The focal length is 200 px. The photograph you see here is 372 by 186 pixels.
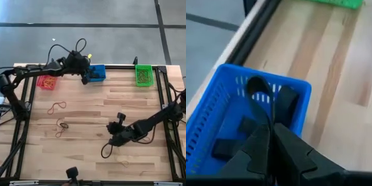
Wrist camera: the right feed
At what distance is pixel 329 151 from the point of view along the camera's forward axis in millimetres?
249

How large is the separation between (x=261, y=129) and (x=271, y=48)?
10.04 inches

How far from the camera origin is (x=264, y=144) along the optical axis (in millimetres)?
77

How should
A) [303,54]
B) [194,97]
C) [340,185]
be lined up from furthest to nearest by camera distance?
[303,54], [194,97], [340,185]

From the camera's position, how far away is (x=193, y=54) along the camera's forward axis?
147.3 centimetres

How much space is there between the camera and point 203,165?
0.229 m

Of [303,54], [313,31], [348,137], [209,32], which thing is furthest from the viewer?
[209,32]

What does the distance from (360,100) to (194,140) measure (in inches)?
8.53

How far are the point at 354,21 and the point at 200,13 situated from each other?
168.1 centimetres

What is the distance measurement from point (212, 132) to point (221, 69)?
0.078 m

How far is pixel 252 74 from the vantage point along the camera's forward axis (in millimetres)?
239

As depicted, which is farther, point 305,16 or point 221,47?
point 221,47

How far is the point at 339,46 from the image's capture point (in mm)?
335

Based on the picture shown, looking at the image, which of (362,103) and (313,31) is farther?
(313,31)

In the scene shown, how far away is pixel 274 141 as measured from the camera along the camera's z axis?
3.47 inches

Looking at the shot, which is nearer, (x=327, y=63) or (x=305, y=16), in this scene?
(x=327, y=63)

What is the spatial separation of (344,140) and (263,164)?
214 millimetres

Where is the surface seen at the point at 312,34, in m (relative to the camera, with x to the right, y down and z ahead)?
(0.054, -0.097, 0.350)

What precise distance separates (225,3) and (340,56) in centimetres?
173.0

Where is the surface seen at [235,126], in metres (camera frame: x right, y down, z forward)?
(-0.057, 0.043, 0.257)

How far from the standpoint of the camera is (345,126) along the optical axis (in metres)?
0.266

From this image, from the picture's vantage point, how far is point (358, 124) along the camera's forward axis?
10.52 inches

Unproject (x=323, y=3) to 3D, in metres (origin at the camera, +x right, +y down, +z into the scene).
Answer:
(0.079, -0.164, 0.389)
